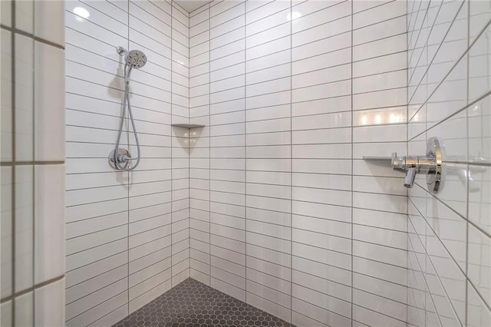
From where the camera is, is the handheld shower head @ <131, 61> the more distant one compared to the spot at pixel <193, 255>? Return JSON. Answer: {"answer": false}
How long would a straight line from the chrome shower fixture @ <118, 153> to the handheld shower head @ <131, 61> be? Give it in m. Return JSON. Answer: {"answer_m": 0.59}
does the chrome shower fixture @ <118, 153> sit further than 3m away from the lens
Return JSON. Answer: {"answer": false}
For my depth test, please say which of the spot at pixel <190, 255> and the spot at pixel <335, 23> is the farther object. Return JSON. Answer: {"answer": "spot at pixel <190, 255>"}
From this vantage point, how far off is the spot at pixel <398, 237>? Give it in m. Return JSON. Answer: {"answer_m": 1.32}
